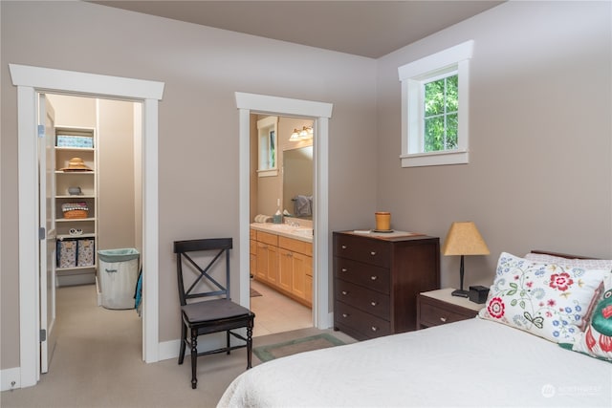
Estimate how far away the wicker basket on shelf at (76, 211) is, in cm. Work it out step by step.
Endpoints: (61, 211), (88, 210)
True span ~ 36.1 cm
Apparent span = sqrt((88 - 61)**2 + (211 - 210)**2) = 27 px
Focal length ~ 420 px
Depth = focal length * true span / apparent span = 420 * 36.1 / 27 = 561.6 cm
